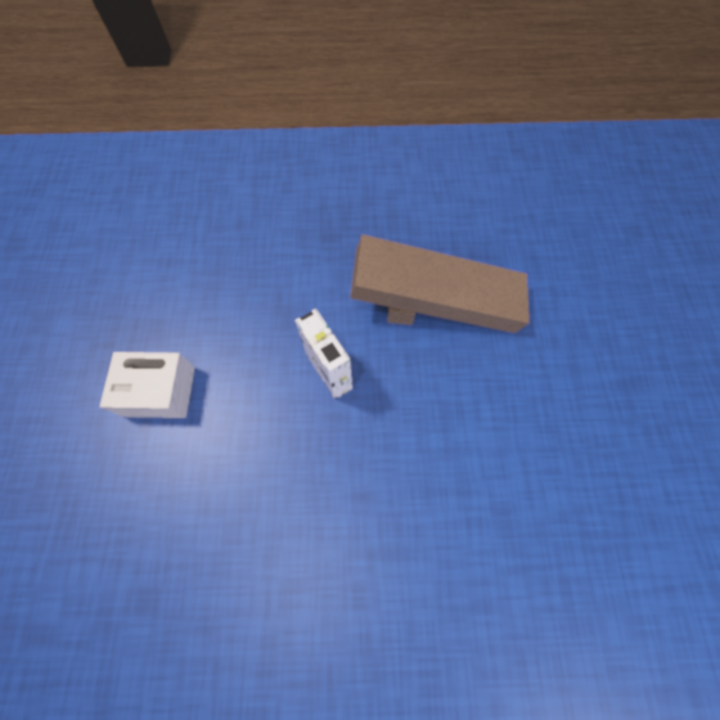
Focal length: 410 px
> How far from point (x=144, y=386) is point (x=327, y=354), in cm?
20
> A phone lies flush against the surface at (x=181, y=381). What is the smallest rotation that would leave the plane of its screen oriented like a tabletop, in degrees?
90
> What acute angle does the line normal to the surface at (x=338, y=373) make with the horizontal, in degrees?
1
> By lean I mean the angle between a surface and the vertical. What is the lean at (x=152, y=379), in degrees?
90
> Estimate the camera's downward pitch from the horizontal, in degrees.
69
